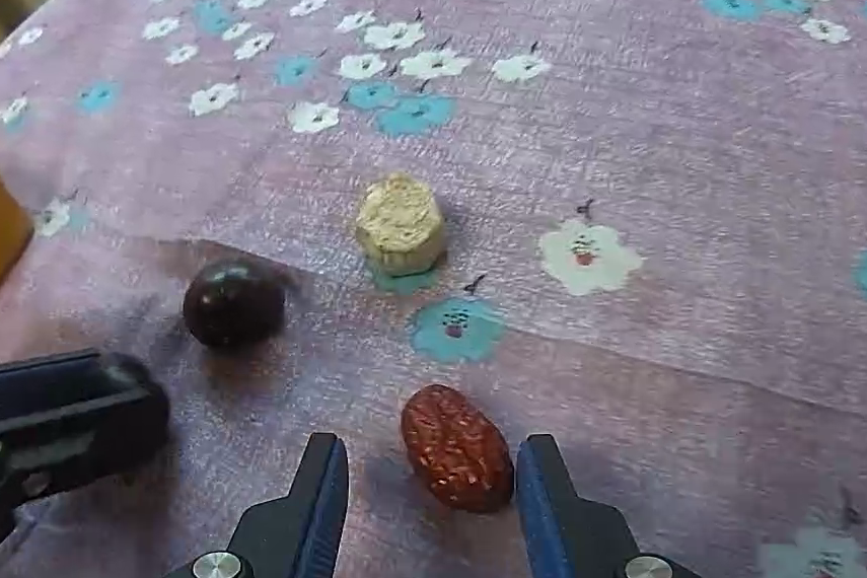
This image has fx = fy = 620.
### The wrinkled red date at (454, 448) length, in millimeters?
31mm.

